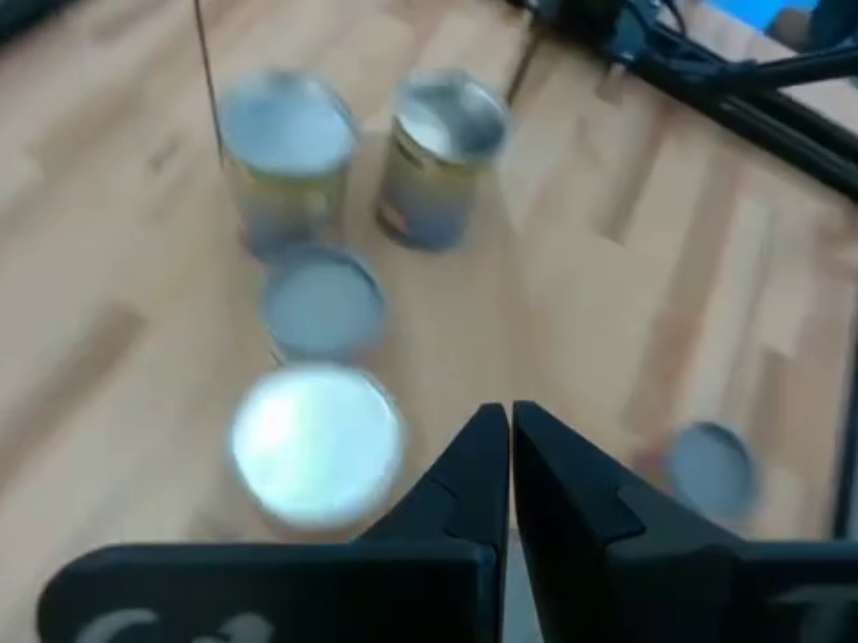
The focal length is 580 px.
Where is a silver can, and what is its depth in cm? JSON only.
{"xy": [451, 115], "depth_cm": 32.4}
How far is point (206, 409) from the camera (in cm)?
36.5
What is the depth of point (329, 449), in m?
0.237
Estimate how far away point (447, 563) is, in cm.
3.5
